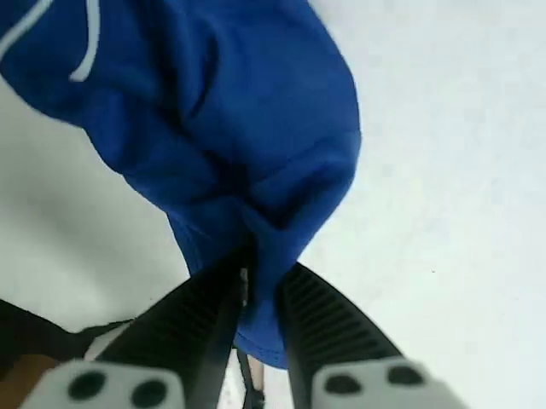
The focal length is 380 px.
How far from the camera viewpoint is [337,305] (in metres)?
0.103

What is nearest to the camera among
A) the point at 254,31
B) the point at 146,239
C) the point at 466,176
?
the point at 254,31

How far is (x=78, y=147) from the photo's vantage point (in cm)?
18.1

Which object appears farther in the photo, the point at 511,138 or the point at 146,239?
the point at 146,239

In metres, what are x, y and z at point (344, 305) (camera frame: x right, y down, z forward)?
(0.017, 0.027, 0.103)

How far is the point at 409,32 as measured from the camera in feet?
0.452

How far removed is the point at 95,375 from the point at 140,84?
0.364 ft

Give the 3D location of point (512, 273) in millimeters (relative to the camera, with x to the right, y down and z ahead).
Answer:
(113, 34, 190)

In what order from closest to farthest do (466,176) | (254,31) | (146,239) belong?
(254,31) → (466,176) → (146,239)

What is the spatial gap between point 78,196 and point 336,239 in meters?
0.133

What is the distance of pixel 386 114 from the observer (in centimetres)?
15.5

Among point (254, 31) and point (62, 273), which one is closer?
point (254, 31)

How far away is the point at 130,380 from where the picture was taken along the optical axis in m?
0.072

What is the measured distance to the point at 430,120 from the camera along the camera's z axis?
0.505ft

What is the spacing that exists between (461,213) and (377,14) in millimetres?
94

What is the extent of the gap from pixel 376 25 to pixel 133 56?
0.090 meters

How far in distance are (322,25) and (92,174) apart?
12.8cm

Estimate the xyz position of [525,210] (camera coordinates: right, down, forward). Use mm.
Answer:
(108, 2, 170)

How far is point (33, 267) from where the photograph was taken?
229 mm

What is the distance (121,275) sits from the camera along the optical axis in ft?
0.730

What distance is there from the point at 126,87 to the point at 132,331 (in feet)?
0.326

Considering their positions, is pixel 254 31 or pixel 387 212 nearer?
pixel 254 31

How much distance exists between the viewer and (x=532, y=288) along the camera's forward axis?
193 millimetres
